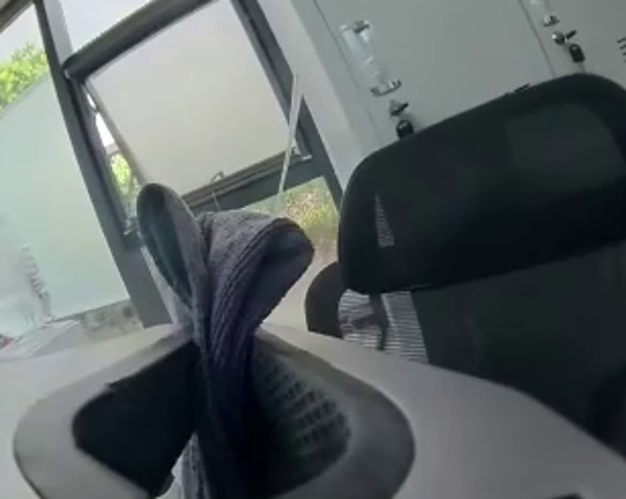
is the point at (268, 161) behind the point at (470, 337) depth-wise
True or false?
true
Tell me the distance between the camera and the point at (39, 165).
112.4 centimeters
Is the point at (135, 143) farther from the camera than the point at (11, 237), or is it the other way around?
the point at (135, 143)
